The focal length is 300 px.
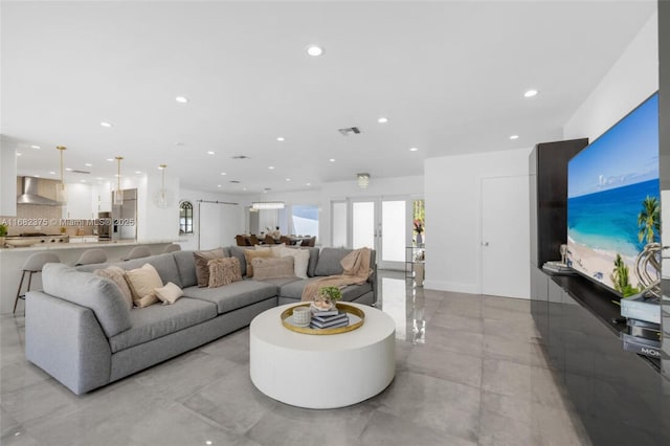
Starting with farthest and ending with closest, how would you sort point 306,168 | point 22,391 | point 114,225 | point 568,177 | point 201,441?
point 114,225, point 306,168, point 568,177, point 22,391, point 201,441

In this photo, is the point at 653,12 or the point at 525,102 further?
the point at 525,102

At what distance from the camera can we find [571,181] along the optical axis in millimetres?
2809

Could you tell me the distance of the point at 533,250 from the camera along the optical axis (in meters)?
3.62

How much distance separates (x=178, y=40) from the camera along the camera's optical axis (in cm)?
207

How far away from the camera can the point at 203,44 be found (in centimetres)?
212

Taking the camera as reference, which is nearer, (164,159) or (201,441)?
(201,441)

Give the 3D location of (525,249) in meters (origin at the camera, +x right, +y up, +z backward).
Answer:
(3.16, -0.44, -4.91)

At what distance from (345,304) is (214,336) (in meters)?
1.44

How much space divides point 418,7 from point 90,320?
10.2 feet

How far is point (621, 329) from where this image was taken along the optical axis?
1375 millimetres

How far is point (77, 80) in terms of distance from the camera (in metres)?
2.63

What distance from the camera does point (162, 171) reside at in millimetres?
7172

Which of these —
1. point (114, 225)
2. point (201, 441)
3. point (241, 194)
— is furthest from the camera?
point (241, 194)

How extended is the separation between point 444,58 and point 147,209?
24.4 feet

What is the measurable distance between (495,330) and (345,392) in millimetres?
2392

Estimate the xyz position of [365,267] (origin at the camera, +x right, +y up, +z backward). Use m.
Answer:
(0.46, -0.66, -4.40)

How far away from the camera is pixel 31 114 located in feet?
11.2

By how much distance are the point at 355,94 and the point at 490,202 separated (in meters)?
3.50

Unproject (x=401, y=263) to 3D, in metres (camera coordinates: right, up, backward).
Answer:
(1.81, -1.10, -8.05)

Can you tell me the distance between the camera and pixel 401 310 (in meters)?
4.38

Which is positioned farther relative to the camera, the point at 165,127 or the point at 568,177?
the point at 165,127

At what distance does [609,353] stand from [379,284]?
497cm
